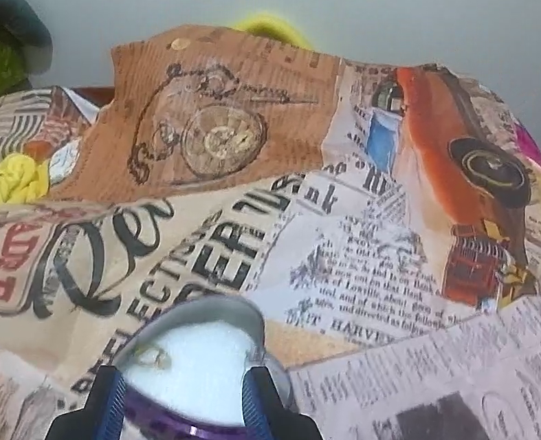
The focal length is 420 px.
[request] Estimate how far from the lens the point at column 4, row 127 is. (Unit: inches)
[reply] Roughly 37.6 inches
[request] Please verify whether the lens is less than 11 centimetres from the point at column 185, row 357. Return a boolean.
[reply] False
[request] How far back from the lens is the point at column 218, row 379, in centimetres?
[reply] Roughly 22.7 centimetres
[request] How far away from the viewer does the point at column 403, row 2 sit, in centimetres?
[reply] Roughly 124.3 centimetres
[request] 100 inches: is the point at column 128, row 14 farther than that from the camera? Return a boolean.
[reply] False
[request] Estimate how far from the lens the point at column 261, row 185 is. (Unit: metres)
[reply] Roughly 0.464 metres
